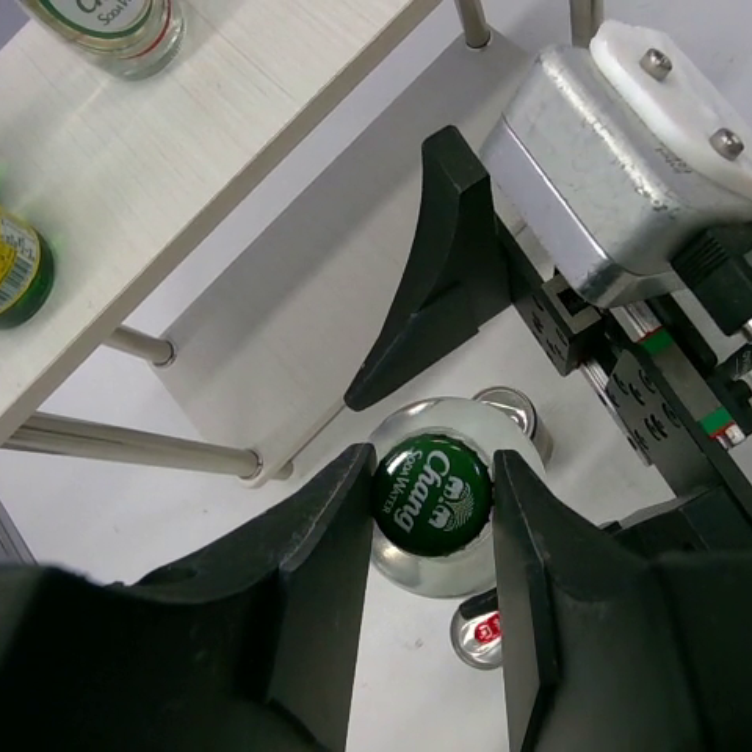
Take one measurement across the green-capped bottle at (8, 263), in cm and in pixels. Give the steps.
Actual span ≈ 5.7 cm
Endpoints: (8, 213), (8, 326)
Span in the image = 326 − 213 = 113 px
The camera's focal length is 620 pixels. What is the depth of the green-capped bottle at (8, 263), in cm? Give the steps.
Depth = focal length × actual span ÷ span in the image = 620 × 5.7 ÷ 113 = 31.3 cm
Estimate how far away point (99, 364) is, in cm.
73.2
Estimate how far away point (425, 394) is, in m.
0.629
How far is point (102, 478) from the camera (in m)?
0.696
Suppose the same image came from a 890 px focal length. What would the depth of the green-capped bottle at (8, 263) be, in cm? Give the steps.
Depth = focal length × actual span ÷ span in the image = 890 × 5.7 ÷ 113 = 44.9 cm
